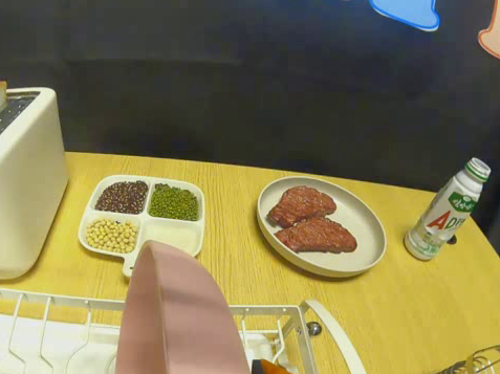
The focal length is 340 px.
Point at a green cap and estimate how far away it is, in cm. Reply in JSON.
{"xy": [477, 170], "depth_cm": 38.9}
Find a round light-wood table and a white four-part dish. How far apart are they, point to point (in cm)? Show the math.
Round light-wood table: pixel (452, 312), depth ~ 42.2 cm
White four-part dish: pixel (146, 218), depth ~ 42.9 cm
Difference in the image plane ~ 46.5 cm
Depth difference = 42.9 - 42.2 = 0.7 cm
Distance = sqrt(difference in the image plane**2 + depth difference**2) = sqrt(46.5**2 + 0.7**2) = 46.5 cm
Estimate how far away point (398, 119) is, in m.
0.607
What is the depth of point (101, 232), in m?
0.397
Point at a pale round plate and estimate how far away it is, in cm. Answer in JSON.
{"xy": [364, 222], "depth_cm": 52.3}
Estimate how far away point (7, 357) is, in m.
0.257
